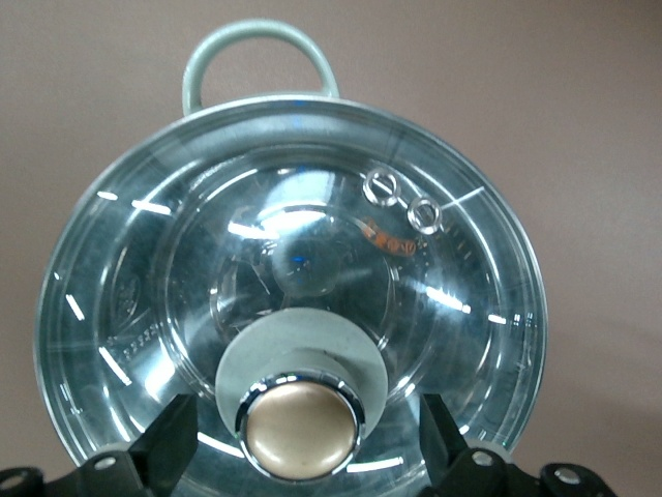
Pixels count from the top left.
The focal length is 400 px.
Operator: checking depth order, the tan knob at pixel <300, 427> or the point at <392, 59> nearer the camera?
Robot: The tan knob at pixel <300, 427>.
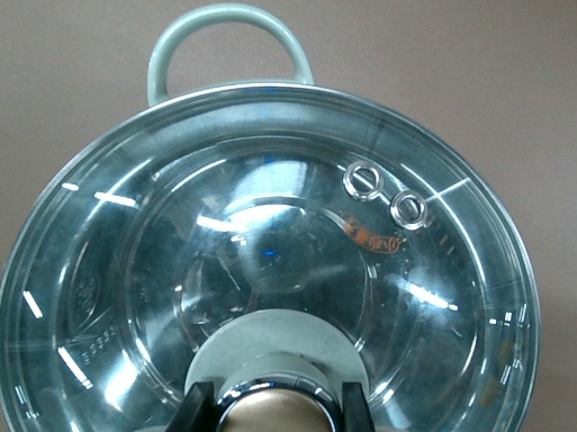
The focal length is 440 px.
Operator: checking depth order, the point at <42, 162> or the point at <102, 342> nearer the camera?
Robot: The point at <102, 342>.
